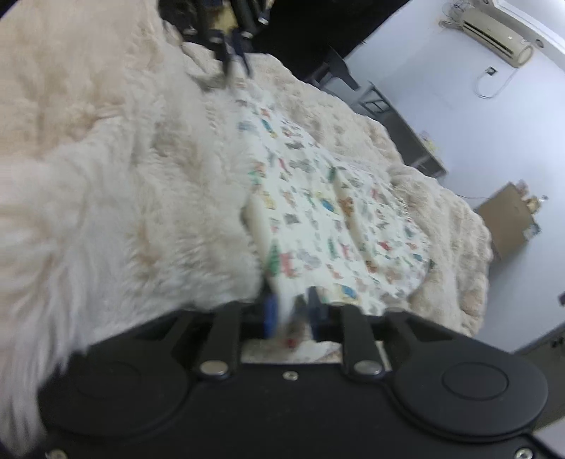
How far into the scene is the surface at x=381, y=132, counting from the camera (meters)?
roughly 1.326 meters
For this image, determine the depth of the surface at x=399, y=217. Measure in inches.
roughly 16.8 inches
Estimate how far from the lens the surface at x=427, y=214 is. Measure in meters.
roughly 0.503 meters
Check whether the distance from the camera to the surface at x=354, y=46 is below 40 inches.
no
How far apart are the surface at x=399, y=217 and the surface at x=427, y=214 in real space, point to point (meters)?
roughly 0.127 meters
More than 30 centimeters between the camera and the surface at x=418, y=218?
yes
